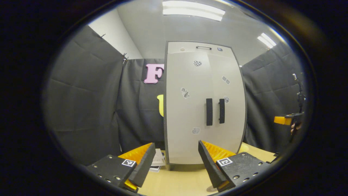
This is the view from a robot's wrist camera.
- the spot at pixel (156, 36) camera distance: 1.696 m.
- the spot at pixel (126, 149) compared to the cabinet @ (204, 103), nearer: The cabinet @ (204, 103).
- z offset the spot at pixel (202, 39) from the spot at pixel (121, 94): 0.772 m.
